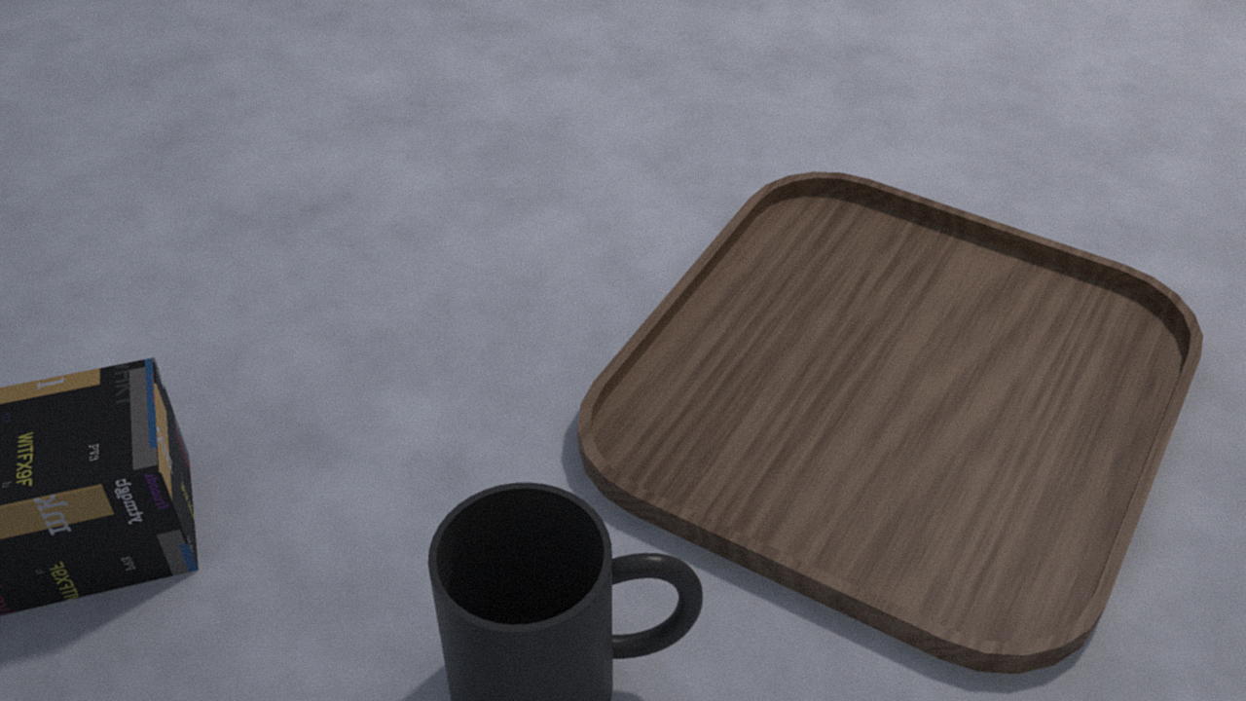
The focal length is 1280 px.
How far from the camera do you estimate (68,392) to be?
0.56 m

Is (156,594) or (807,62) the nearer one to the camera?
(156,594)

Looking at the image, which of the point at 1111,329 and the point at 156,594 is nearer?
the point at 156,594

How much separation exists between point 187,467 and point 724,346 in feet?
0.91

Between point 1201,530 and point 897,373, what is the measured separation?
0.16 m

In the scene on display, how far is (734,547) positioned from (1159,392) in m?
0.25

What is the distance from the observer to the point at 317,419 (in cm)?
64.8

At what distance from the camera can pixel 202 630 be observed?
558mm

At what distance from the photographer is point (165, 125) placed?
0.83 m

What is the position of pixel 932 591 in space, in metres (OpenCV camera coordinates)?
(0.138, 0.108, 0.571)

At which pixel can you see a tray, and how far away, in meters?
(901,416), 0.647 meters

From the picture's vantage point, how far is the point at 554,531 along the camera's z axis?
513 millimetres

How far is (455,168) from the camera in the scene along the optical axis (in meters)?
0.80

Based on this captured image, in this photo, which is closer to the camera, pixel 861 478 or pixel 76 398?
pixel 76 398

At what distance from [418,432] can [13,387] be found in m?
0.18

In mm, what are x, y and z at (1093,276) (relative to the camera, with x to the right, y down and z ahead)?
(266, -42, 722)

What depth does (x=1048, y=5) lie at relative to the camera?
0.95m

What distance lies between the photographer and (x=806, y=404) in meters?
0.65
